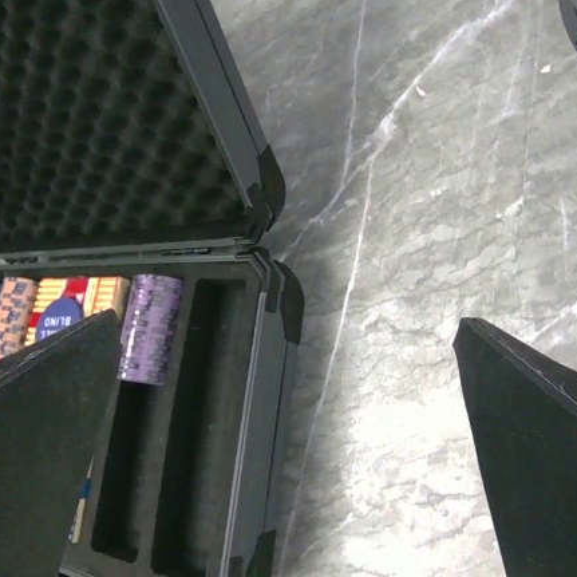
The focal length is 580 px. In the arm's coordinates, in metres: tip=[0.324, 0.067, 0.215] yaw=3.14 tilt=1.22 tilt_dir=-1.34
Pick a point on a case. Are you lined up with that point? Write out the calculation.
Case: pixel (31, 62)
Going straight down, the gripper lands at: (502, 375)
Gap right in the picture: about -0.243 m
Gap up in the picture: about 0.200 m
Picture right, in the arm's axes = (cos(yaw), sin(yaw)) = (cos(3.14), sin(3.14)) = (-1.000, 0.002)
Picture up, in the arm's axes = (-sin(yaw), cos(yaw)) = (-0.002, -1.000)
Move = gap right * picture right + gap up * picture up = -0.243 * (-1.000, 0.002) + 0.200 * (-0.002, -1.000) = (0.243, -0.200) m
Target = tip + move = (0.324, 0.067) + (0.243, -0.200) = (0.567, -0.133) m
Distance to move = sqrt(0.243^2 + (-0.200)^2) = 0.315 m
Lined up (within 0.02 m)? 0.315 >= 0.02, so no
